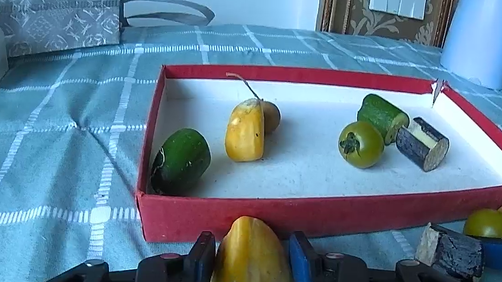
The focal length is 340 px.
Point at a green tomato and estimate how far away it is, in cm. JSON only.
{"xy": [361, 151], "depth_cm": 23.5}
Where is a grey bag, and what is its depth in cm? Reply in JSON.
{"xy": [54, 9], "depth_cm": 39.0}
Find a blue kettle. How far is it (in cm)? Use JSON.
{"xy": [489, 27], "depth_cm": 49.0}
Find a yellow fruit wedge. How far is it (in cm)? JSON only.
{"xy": [249, 279], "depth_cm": 12.3}
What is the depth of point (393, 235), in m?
0.197
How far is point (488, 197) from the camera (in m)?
0.198
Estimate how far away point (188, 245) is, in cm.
17.6
